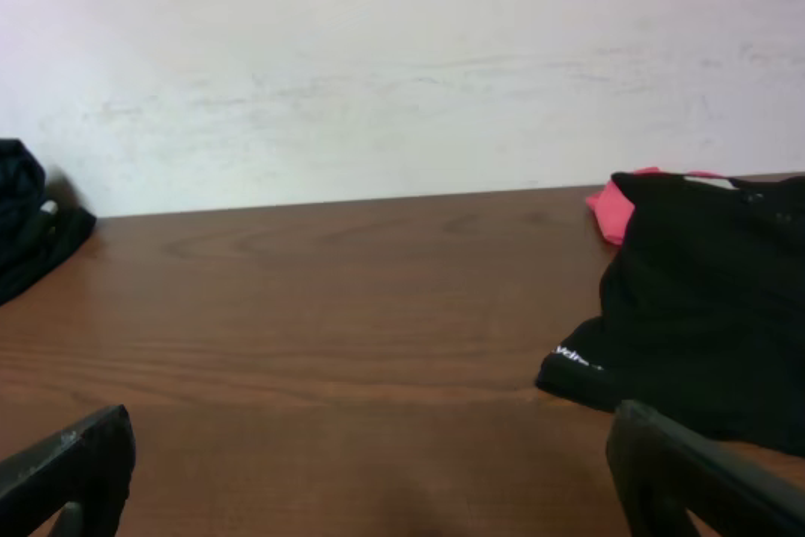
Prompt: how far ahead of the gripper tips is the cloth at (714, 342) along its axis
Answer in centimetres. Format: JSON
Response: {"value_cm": 19.9}

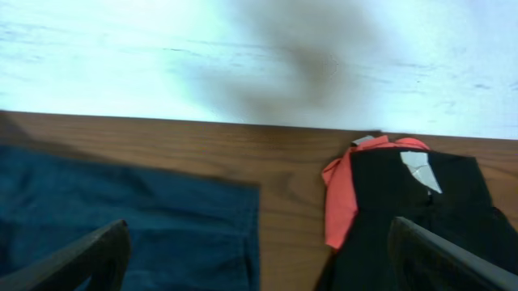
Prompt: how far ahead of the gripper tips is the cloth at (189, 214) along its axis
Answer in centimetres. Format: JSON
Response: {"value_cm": 17.9}

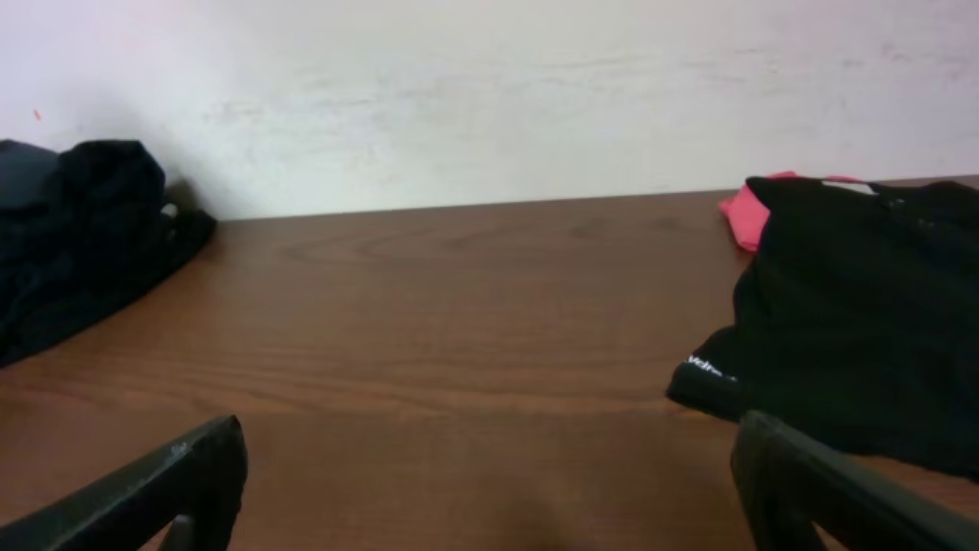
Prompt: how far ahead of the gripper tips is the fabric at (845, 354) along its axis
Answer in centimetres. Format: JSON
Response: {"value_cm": 19.7}

